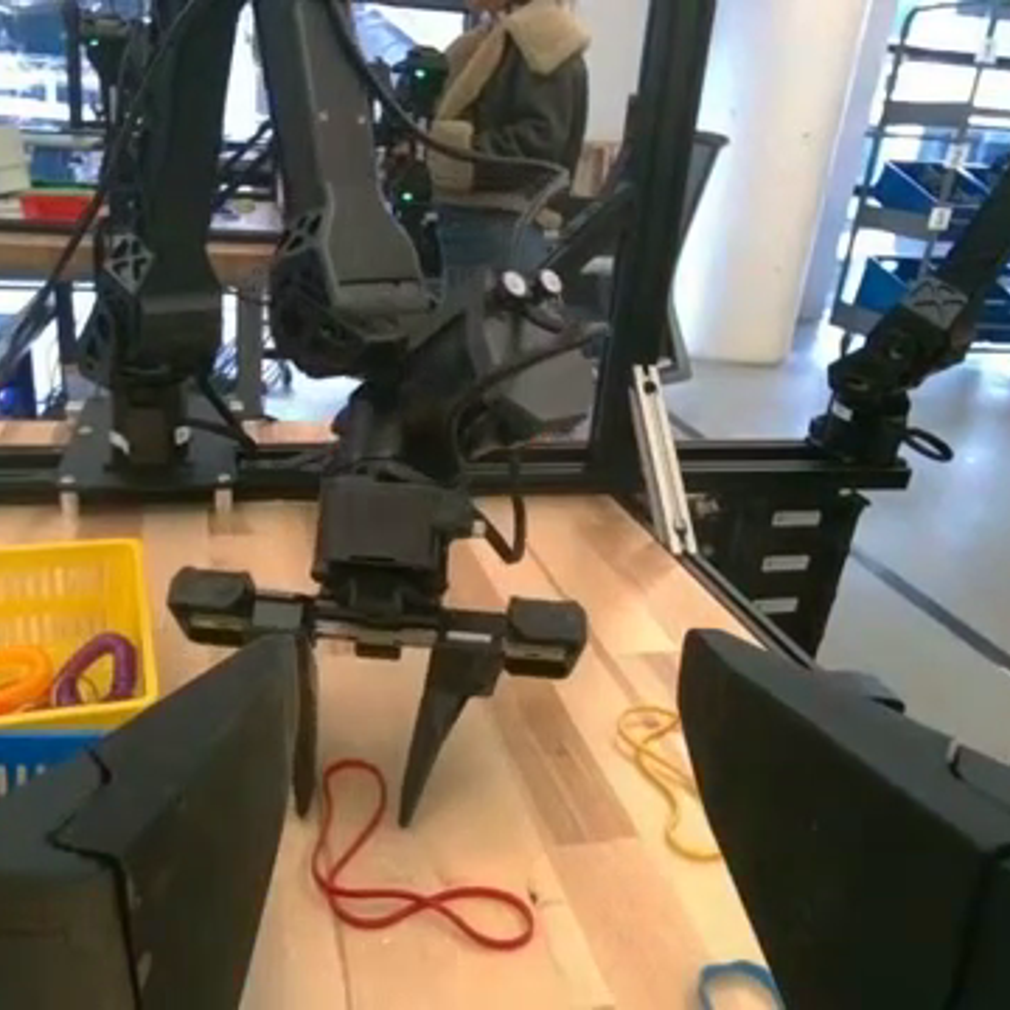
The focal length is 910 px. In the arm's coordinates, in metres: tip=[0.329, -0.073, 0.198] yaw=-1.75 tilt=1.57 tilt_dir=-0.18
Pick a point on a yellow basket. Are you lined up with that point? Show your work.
Yellow basket: pixel (49, 593)
Going straight down, the gripper lands: below the image
Error right in the image: about -0.192 m
Error up in the image: about 0.327 m
Image right, in the arm's axes = (cos(yaw), sin(yaw)) = (cos(-1.75), sin(-1.75)) = (-0.178, -0.984)
Image up, in the arm's axes = (-sin(yaw), cos(yaw)) = (0.984, -0.178)
Move = error right * image right + error up * image up = -0.192 * (-0.178, -0.984) + 0.327 * (0.984, -0.178) = (0.356, 0.131) m
Target = tip + move = (0.329, -0.073) + (0.356, 0.131) = (0.685, 0.058) m
Distance to move = sqrt(0.356^2 + 0.131^2) = 0.379 m
Lined up (within 0.02 m)? 0.379 >= 0.02, so no
